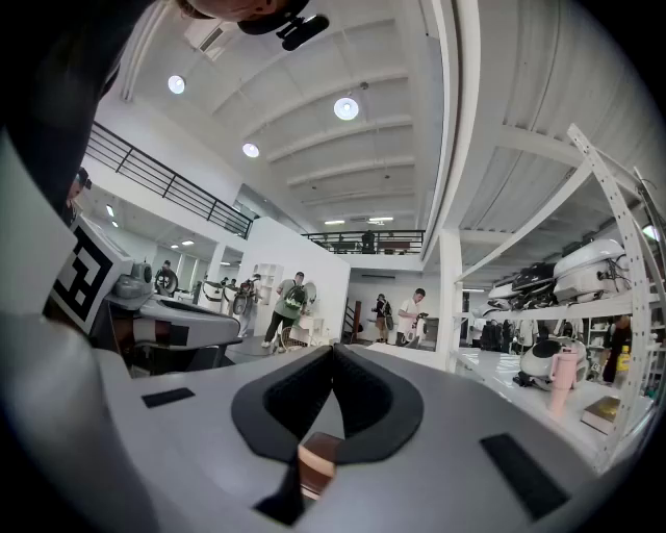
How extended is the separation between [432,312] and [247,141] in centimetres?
873.0

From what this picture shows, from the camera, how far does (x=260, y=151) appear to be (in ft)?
15.82

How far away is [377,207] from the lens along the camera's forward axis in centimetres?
704.8

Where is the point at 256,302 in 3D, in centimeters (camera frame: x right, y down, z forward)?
(-198.6, 89.3, 371.8)

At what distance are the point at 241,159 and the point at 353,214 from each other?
554.5cm

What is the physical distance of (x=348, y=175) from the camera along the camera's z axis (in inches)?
217.89

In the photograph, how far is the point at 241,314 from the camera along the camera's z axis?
317.5 cm

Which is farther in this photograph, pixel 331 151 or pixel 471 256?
pixel 331 151

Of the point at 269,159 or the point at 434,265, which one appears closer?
the point at 434,265

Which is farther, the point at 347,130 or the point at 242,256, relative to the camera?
the point at 242,256

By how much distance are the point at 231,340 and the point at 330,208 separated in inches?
317.91

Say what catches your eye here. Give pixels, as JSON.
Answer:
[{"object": "chair", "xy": [317, 459]}]

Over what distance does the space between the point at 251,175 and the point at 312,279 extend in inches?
186.52

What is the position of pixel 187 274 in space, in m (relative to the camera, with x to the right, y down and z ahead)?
(-5.830, 0.273, 4.904)

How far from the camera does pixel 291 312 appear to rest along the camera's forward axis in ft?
10.16

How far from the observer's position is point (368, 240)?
5294 millimetres

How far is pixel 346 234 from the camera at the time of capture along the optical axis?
18.592ft

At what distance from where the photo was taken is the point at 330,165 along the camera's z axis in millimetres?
5334
